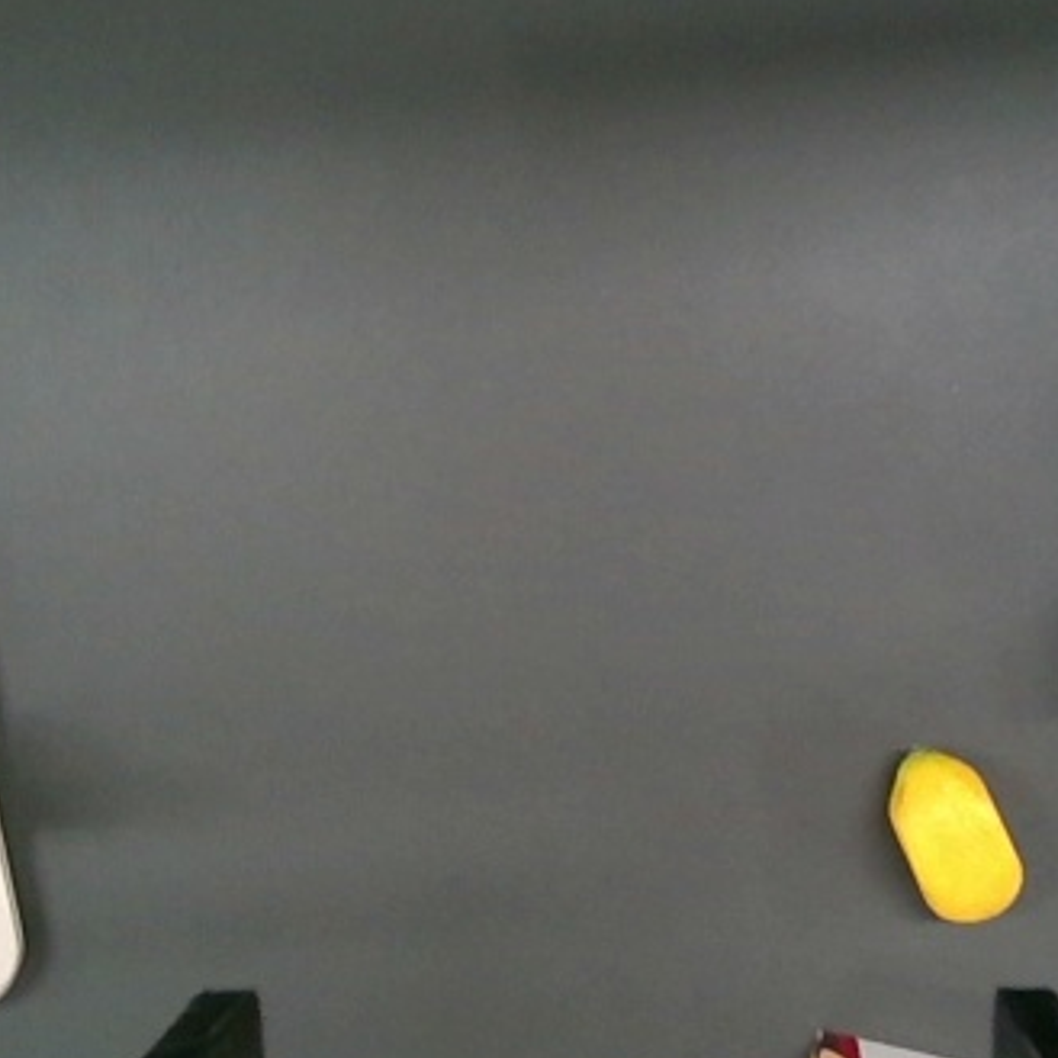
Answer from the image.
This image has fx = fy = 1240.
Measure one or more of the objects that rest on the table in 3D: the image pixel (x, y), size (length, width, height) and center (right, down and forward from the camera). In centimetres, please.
1. yellow toy lemon: [963, 860], [7.9, 4.7, 4.7], [19.5, 14.1, 55.7] cm

